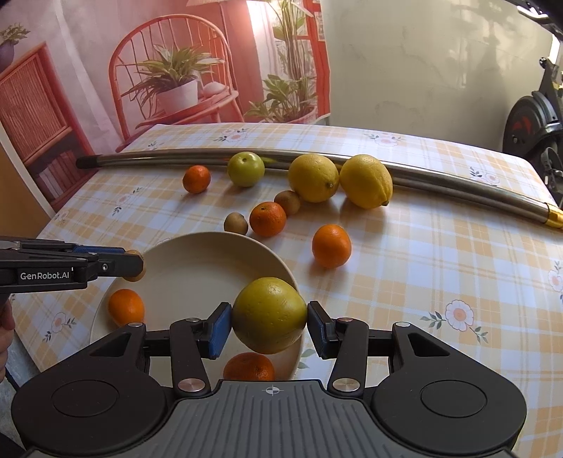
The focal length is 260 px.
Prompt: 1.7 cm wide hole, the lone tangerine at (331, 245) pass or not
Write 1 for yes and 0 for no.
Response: 0

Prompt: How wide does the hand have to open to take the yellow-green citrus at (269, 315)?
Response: roughly 3.8 cm

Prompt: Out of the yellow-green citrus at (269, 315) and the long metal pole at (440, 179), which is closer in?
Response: the yellow-green citrus

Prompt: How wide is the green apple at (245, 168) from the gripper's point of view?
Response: roughly 4.7 cm

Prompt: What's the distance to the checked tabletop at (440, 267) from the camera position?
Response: roughly 21.7 cm

